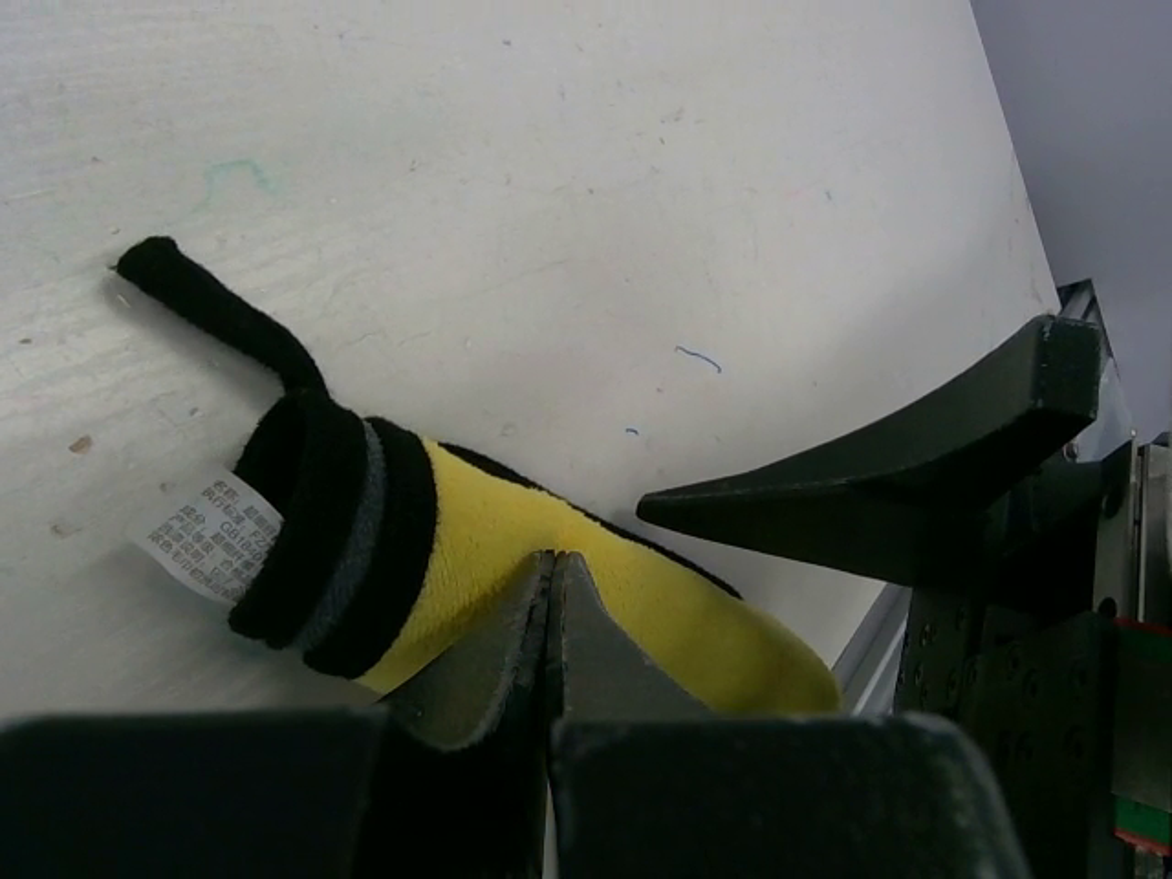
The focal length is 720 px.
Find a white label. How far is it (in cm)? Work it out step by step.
Location: (213, 535)
Edges: (175, 575), (250, 487)
Apparent size = √((250 − 175)² + (575 − 487)²) = 116 px
Actual size ≈ 1.8 cm
Depth = focal length × actual size / apparent size = 720 × 1.8 / 116 = 11.2 cm
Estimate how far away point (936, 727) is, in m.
0.034
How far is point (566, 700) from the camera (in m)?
0.076
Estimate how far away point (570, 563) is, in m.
0.137
